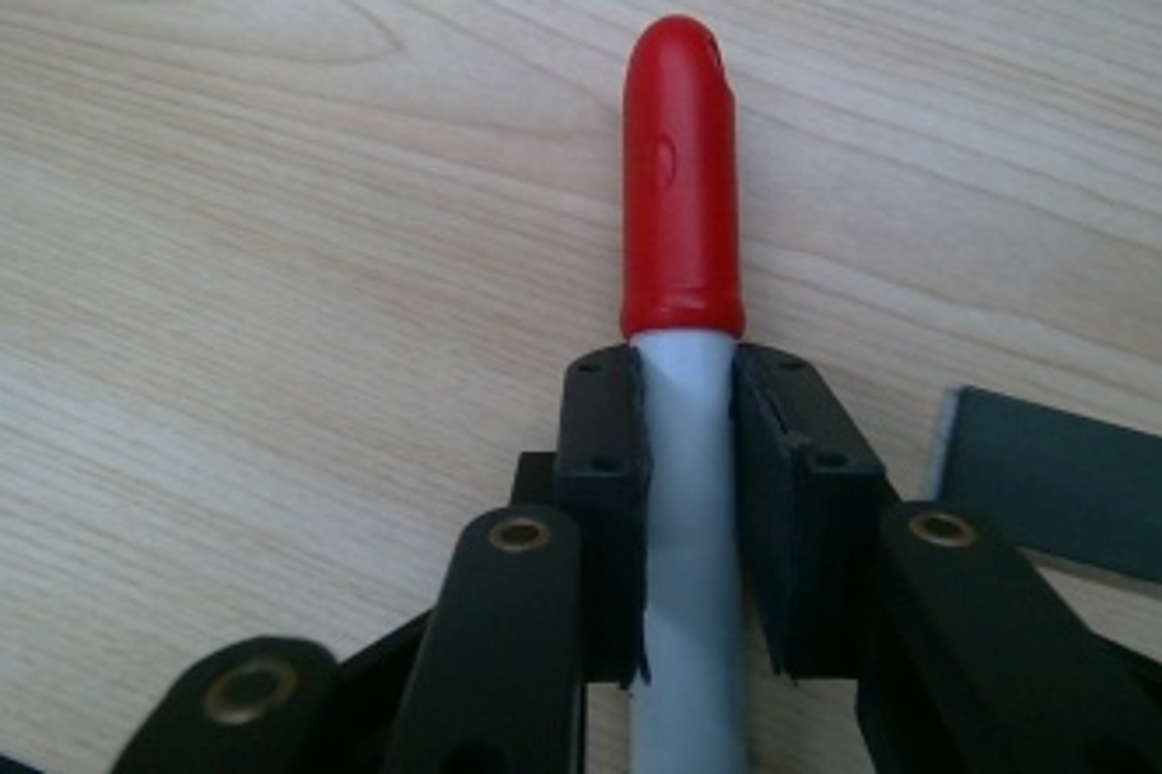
The true length of the red-capped marker at [684, 285], not its pixel size, is 40mm.
